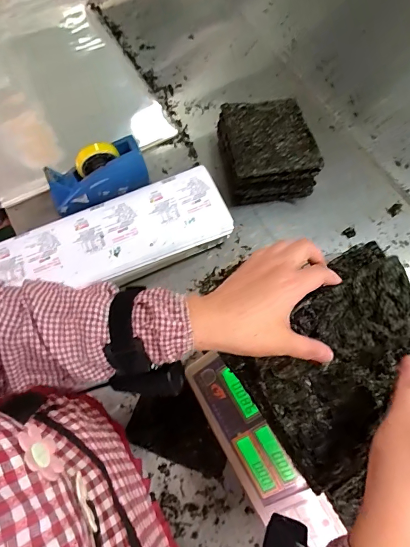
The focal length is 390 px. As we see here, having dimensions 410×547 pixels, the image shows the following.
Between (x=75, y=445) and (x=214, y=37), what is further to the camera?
(x=214, y=37)

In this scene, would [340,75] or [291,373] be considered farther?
[340,75]

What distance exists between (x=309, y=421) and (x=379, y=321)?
12.2cm

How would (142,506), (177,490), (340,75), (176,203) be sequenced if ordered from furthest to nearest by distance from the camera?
(340,75) → (176,203) → (177,490) → (142,506)

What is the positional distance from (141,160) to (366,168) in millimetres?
513

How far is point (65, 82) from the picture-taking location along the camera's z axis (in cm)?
106.5

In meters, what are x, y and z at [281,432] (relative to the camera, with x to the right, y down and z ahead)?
(0.074, 0.155, 0.379)

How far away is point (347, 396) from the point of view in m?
0.386

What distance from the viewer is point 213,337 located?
337 mm

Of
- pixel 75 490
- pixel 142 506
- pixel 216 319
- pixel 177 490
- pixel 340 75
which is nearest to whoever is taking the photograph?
pixel 75 490

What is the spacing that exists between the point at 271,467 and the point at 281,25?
113.2cm

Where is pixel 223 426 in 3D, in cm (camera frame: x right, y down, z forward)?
(2.5, 20.2, 51.3)

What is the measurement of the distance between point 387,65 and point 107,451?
3.668 ft

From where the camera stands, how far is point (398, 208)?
0.848m

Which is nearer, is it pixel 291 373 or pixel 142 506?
pixel 291 373

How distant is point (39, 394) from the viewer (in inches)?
17.67

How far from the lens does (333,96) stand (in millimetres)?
988

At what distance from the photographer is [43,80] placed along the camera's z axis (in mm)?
1042

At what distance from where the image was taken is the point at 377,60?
1.027 metres

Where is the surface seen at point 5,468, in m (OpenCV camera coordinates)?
(-0.123, 0.120, 0.238)

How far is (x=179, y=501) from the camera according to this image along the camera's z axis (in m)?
0.635

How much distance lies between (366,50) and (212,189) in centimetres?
64.4

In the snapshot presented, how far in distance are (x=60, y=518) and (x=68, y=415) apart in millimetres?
204
